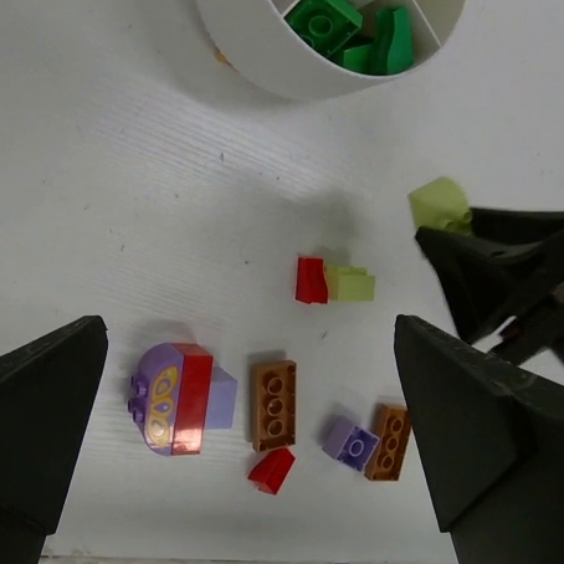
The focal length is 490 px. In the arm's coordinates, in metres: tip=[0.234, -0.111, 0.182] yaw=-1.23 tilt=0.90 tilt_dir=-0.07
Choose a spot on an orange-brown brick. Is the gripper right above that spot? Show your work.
Orange-brown brick: pixel (393, 421)
Going straight down, the gripper lands at: (131, 278)
Gap right in the picture ~ 0.209 m
Gap up in the picture ~ -0.131 m
Picture right, in the arm's axes = (cos(yaw), sin(yaw)) = (cos(-1.23), sin(-1.23)) = (0.334, -0.942)
Picture up, in the arm's axes = (-sin(yaw), cos(yaw)) = (0.942, 0.334)
Move = gap right * picture right + gap up * picture up = 0.209 * (0.334, -0.942) + (-0.131) * (0.942, 0.334) = (-0.054, -0.241) m
New position = tip + move = (0.234, -0.111) + (-0.054, -0.241) = (0.180, -0.352) m
Length of the move = sqrt((-0.054)**2 + (-0.241)**2) = 0.247 m
Lined up (within 0.02 m)? 0.247 >= 0.02, so no
